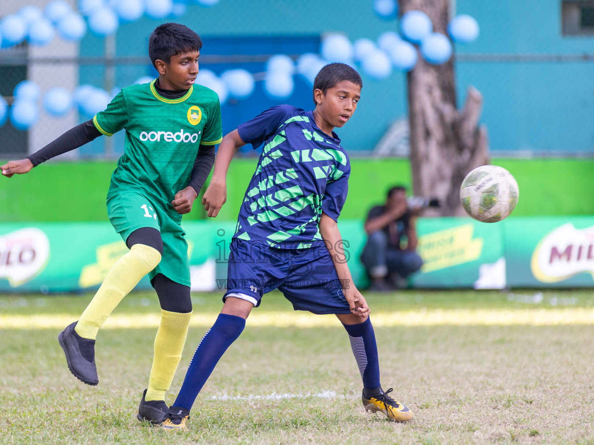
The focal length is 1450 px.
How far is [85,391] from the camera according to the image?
8.56 m

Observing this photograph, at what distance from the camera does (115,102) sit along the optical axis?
6961mm

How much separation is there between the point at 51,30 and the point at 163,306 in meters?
12.9

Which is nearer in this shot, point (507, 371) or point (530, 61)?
point (507, 371)

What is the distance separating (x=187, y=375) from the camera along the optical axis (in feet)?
21.3

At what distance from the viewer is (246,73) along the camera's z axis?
20.2 m

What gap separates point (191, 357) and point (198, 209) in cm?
1222

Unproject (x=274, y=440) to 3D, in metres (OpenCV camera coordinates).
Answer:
(-0.10, 0.93, 6.16)

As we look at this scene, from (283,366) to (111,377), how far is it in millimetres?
1269

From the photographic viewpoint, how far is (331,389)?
8502 millimetres

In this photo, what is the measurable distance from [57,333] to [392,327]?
3065mm

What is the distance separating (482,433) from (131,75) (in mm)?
19242

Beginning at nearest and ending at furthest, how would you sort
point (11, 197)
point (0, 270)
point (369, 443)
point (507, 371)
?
point (369, 443) → point (507, 371) → point (0, 270) → point (11, 197)

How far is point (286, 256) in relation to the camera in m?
6.70

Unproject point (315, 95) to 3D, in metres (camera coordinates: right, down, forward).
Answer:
(0.09, -0.61, 6.97)

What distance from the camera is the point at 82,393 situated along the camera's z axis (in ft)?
27.6

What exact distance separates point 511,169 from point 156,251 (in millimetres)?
17905

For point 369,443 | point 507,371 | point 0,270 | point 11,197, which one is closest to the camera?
point 369,443

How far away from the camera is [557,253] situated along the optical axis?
738 inches

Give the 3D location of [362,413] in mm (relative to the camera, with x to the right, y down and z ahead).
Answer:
(328, 960, 7300)

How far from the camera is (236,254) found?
665 cm

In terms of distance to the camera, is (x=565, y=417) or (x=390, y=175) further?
(x=390, y=175)
